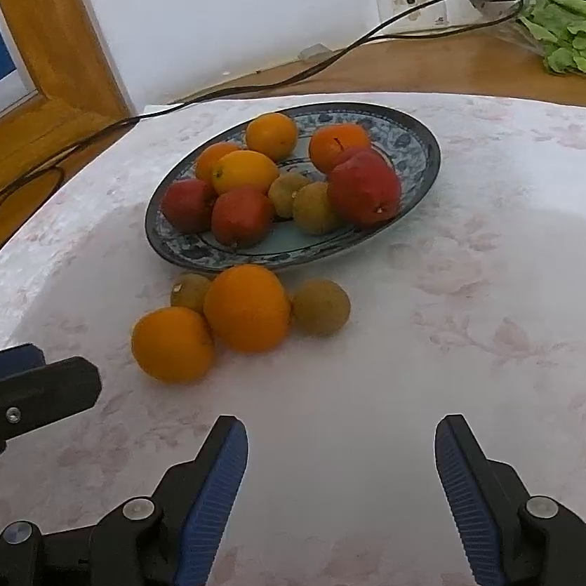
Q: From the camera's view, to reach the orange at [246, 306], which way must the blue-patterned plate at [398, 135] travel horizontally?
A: Left.
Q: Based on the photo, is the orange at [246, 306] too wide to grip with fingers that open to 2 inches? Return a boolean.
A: False
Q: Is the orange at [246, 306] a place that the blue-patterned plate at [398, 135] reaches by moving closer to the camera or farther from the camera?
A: Closer.
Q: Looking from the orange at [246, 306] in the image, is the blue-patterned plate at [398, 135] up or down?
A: Up.
